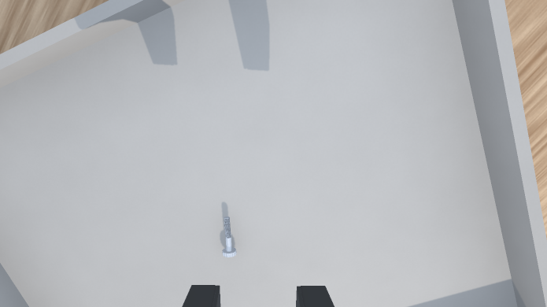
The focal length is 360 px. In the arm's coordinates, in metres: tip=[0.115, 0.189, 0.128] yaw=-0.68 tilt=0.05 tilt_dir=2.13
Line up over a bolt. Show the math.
Bolt: at (228, 248)
Going straight down, the gripper lands at: (263, 233)
Gap right in the picture ≈ -0.017 m
Gap up in the picture ≈ -0.006 m
Picture right, in the arm's axes = (cos(yaw), sin(yaw)) = (cos(-0.68), sin(-0.68)) = (0.778, -0.629)
Picture up, in the arm's axes = (-sin(yaw), cos(yaw)) = (0.629, 0.778)
Move = gap right · picture right + gap up · picture up = -0.017 · (0.778, -0.629) + (-0.006) · (0.629, 0.778) = (-0.017, 0.006) m
Goal = tip + move = (0.115, 0.189) + (-0.017, 0.006) = (0.098, 0.195) m
Distance to move = √((-0.017)² + 0.006²) = 0.018 m
Already lined up (within 0.02 m)? 0.018 < 0.02, so yes
